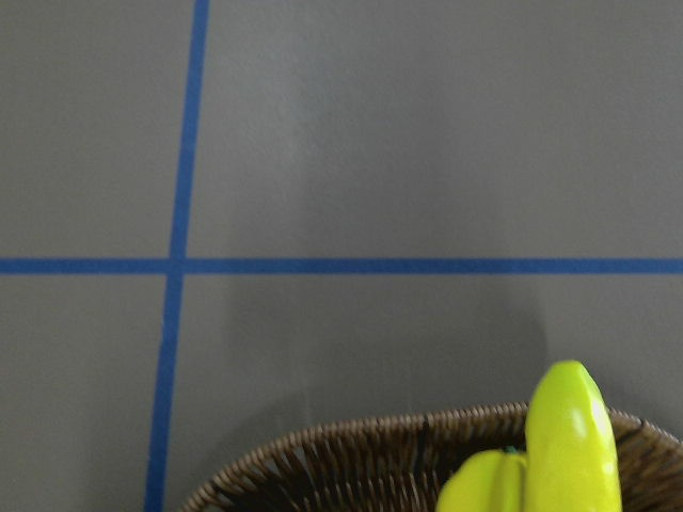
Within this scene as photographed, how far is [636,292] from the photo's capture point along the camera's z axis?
11.95 inches

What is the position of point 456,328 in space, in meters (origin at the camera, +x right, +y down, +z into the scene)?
(0.068, 0.044, 0.295)

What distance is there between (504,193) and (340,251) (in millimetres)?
111

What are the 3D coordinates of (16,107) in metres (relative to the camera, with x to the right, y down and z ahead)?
(-0.210, -0.095, 0.316)

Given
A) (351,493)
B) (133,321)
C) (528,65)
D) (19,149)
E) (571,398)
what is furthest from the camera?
(528,65)

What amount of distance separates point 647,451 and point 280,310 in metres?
0.208

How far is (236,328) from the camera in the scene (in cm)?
29.0

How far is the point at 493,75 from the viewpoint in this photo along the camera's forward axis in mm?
333

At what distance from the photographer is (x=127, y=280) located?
294mm

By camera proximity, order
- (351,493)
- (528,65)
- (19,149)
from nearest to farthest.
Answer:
(351,493) < (19,149) < (528,65)

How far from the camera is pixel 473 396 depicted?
0.937ft

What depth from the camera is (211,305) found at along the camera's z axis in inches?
11.51

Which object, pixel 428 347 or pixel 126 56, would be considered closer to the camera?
pixel 428 347

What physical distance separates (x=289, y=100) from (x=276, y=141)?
0.030m

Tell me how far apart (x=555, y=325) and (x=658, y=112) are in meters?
0.167

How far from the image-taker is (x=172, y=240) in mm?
300

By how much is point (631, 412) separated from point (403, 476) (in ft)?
0.461

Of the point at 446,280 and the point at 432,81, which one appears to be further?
the point at 432,81

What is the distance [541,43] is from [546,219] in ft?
0.419

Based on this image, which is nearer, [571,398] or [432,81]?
[571,398]

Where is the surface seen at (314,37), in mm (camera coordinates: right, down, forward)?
(-19, -148, 335)

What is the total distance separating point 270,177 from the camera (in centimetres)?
31.1

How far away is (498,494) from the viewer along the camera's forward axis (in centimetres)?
22.0
